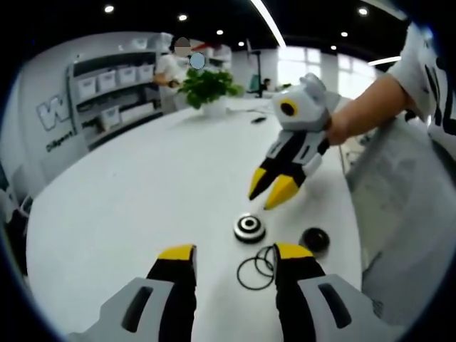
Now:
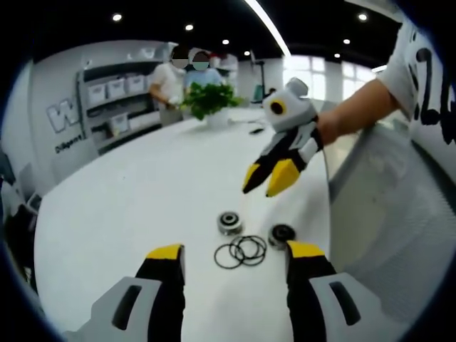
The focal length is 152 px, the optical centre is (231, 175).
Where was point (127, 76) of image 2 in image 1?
[118, 68]
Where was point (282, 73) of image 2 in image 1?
[277, 64]
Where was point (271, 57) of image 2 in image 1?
[267, 47]
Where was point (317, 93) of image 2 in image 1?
hidden
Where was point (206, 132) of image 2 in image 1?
[205, 122]
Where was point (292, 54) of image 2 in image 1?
[287, 45]
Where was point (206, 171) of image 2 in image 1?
[211, 165]
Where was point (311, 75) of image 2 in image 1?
[306, 66]
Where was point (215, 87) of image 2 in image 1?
[213, 75]
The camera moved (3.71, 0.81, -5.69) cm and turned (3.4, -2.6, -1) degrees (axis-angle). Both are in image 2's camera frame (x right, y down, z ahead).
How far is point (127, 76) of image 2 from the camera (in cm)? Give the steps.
In image 1: (118, 68)
Lens distortion: too large to triangulate
Estimated depth ≈ 169.2 cm
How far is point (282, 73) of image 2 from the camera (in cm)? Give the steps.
In image 1: (277, 64)
Lens distortion: too large to triangulate
Estimated depth ≈ 356.9 cm
